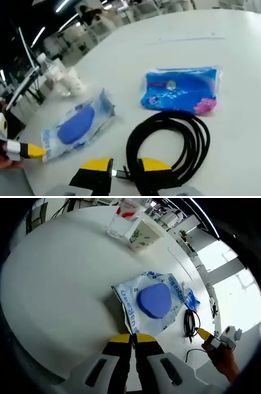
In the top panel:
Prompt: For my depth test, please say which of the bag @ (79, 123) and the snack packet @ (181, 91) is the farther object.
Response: The bag

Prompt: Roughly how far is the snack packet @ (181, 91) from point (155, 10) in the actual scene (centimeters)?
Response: 256.6 cm

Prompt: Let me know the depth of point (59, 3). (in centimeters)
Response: 270.9 cm

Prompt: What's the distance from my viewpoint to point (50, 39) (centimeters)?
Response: 333.1 cm

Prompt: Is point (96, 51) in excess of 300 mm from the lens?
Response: Yep

